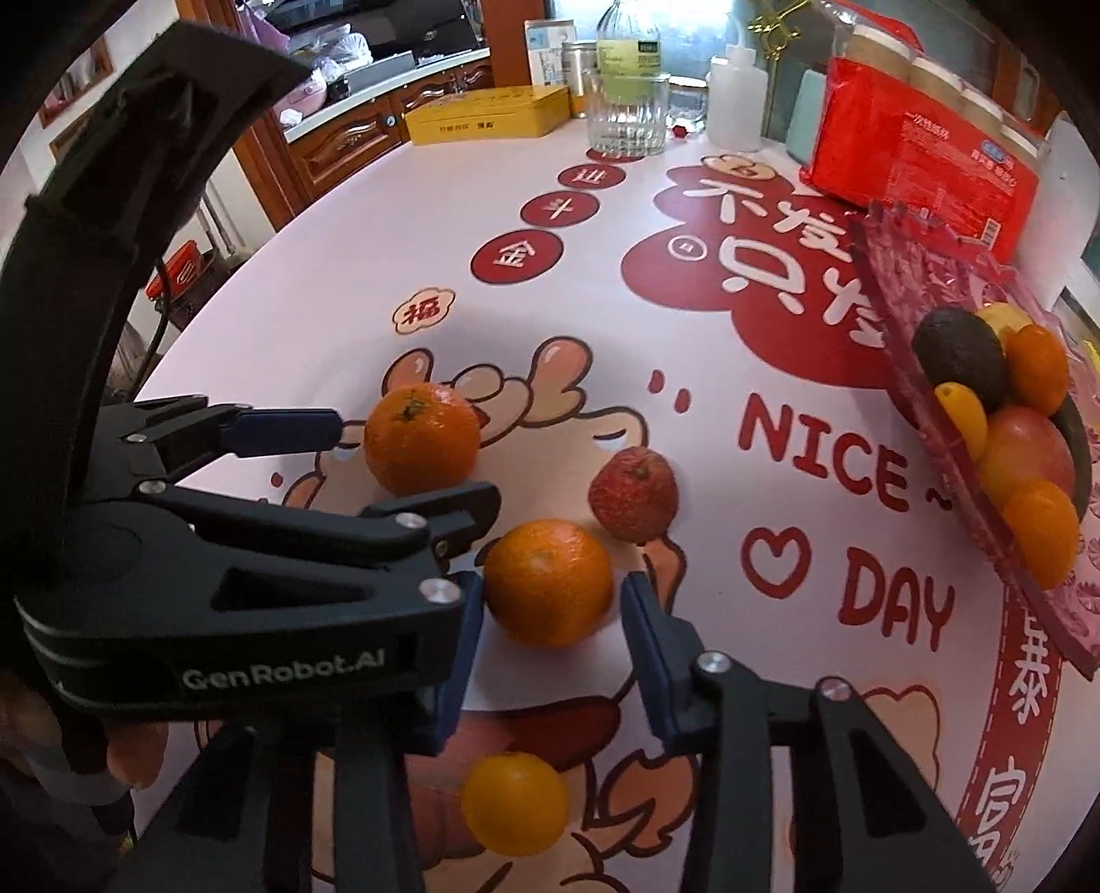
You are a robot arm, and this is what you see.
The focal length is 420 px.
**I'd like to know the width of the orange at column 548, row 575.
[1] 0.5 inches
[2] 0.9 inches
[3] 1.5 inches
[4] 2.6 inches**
[3] 1.5 inches

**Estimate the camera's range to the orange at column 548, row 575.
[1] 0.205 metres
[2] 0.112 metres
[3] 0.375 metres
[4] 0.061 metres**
[2] 0.112 metres

